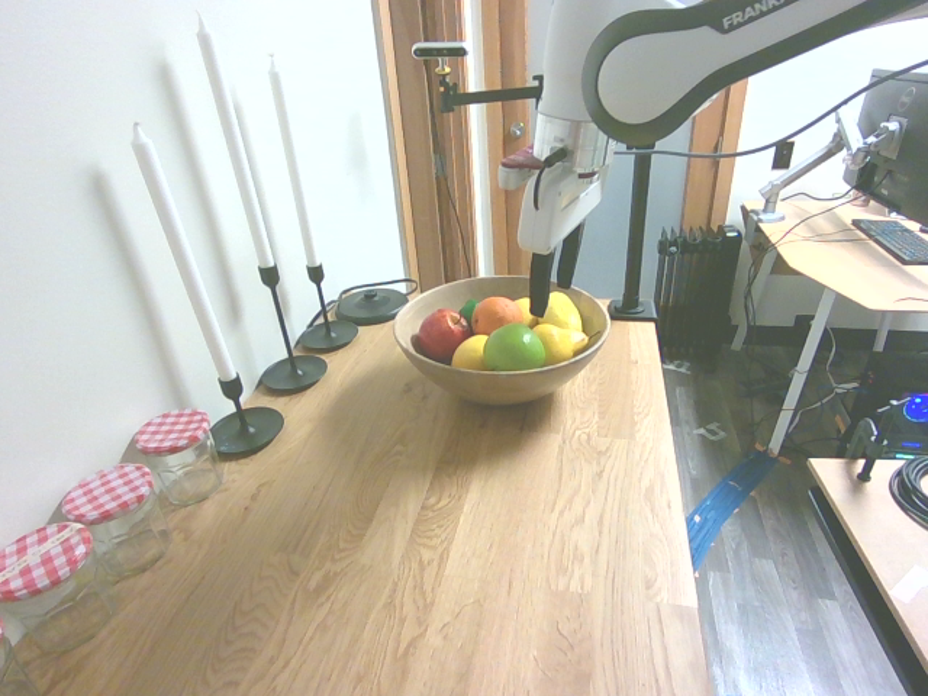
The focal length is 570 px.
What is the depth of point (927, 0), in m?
0.377
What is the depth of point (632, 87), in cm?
44.4
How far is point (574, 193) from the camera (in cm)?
62.6
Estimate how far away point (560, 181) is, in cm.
56.5
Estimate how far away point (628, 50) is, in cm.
43.8
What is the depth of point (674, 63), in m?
0.429
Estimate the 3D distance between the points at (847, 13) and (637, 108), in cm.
14.2
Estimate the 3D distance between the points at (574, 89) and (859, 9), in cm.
23.5
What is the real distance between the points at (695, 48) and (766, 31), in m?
0.047
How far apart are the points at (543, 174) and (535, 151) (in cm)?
7.1
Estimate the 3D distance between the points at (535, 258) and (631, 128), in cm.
19.8
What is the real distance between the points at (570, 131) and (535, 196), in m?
0.080
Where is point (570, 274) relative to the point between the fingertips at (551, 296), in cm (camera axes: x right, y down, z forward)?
2.7, -3.0, 1.8
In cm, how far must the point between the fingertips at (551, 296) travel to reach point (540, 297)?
5.5
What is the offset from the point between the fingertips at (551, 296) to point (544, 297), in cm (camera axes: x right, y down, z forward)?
-1.7, 0.6, -5.3
